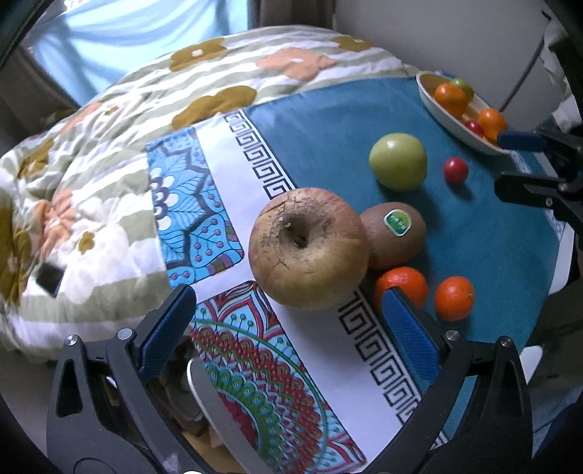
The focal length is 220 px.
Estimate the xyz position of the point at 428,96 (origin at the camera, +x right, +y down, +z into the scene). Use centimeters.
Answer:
(19.1, -17.5, 23.0)

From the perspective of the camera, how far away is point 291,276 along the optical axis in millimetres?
108

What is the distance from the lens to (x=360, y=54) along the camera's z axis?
71.0 cm

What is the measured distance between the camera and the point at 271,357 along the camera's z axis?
135 mm

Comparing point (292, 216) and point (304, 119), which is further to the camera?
point (304, 119)

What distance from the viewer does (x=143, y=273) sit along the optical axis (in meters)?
0.337

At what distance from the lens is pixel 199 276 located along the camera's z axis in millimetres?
159

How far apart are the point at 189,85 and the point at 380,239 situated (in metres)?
0.784

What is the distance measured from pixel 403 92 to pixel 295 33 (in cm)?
87.8

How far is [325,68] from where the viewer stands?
2.149 ft

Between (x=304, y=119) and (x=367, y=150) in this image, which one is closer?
(x=367, y=150)

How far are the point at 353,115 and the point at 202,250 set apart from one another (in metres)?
0.228

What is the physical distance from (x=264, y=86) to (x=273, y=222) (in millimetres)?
617

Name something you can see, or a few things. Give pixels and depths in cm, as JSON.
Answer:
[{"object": "kiwi", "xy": [397, 233], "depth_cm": 13.8}, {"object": "wrinkled brownish apple", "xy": [308, 248], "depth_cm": 11.2}]

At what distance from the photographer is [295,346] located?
13.9 cm

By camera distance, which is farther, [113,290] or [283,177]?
[113,290]

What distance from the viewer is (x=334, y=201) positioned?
121mm

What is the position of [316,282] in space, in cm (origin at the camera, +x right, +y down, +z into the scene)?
(1.3, 2.9, 10.7)
